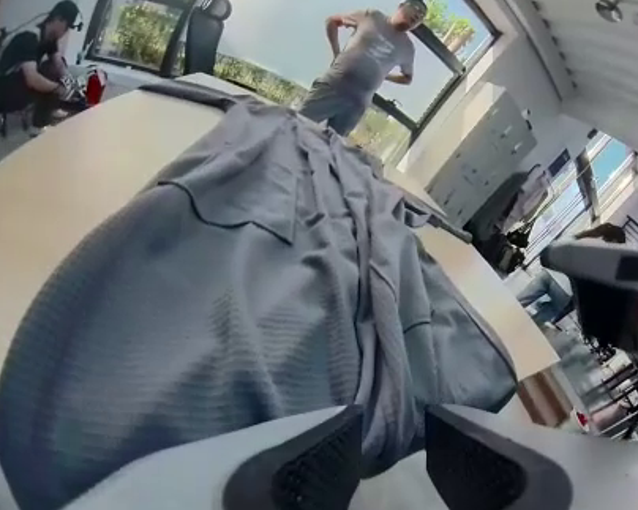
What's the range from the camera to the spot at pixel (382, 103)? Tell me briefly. About 7.5 feet from the camera.
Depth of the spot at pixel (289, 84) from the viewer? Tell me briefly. The depth is 7.1 feet.
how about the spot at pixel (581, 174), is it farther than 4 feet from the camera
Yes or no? Yes
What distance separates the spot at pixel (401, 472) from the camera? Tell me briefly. Approximately 2.2 feet.
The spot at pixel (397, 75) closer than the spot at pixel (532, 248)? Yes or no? Yes
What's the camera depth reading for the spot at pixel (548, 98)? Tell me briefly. Looks like 6.0 feet.
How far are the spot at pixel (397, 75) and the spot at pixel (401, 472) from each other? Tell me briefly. Straight line: 8.1 feet.
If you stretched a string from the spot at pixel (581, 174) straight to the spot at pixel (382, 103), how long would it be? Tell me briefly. approx 14.2 feet
